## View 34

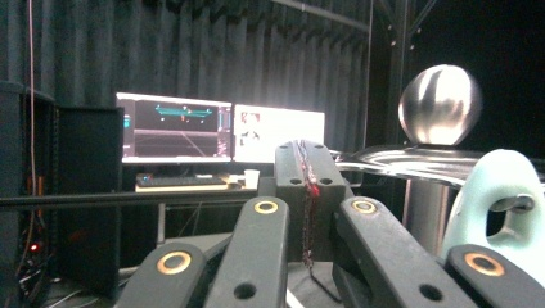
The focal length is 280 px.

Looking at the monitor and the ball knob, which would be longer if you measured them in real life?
the monitor

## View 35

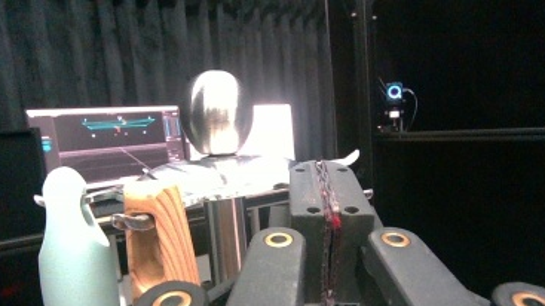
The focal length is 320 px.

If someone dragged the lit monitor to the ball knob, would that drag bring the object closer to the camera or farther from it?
closer

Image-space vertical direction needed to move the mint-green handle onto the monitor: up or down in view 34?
up

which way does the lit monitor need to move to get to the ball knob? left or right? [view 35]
right

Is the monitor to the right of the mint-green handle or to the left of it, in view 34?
left

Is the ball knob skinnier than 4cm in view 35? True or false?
true

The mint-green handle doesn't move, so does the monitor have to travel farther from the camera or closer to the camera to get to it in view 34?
closer

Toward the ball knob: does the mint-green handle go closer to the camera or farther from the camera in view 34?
farther

